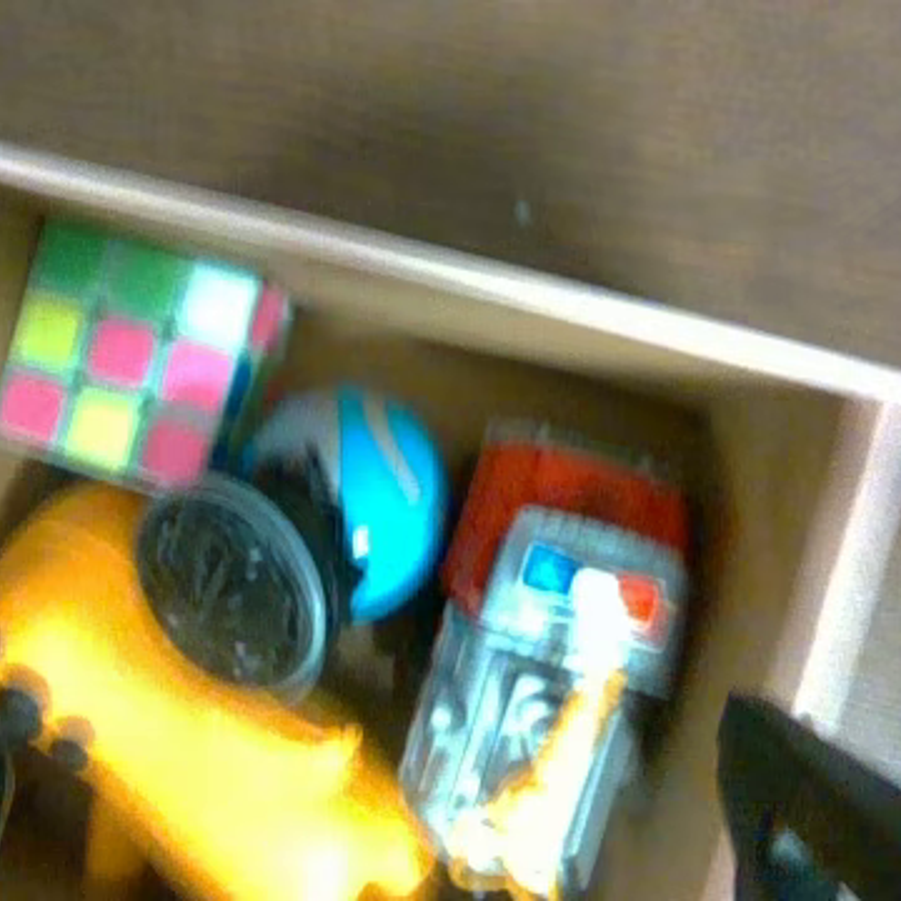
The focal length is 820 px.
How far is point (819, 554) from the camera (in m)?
0.152
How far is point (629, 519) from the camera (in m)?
0.197
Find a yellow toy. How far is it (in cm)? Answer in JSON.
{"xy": [251, 797], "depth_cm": 19.3}
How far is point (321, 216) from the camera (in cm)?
25.3
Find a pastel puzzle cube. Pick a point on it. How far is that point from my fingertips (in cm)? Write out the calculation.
Where the fingertips would meet: at (339, 745), depth ≈ 9.5 cm
Pastel puzzle cube: at (151, 326), depth ≈ 19.7 cm
Ahead = object depth - fingertip depth = 19.7 - 9.5 = 10.2 cm
Right of the fingertips ≈ -4.6 cm
Down from the fingertips ≈ -6.4 cm
Total distance = √(ahead² + right² + down²) = √(10.2² + (-4.6)² + (-6.4)²) = 12.9 cm
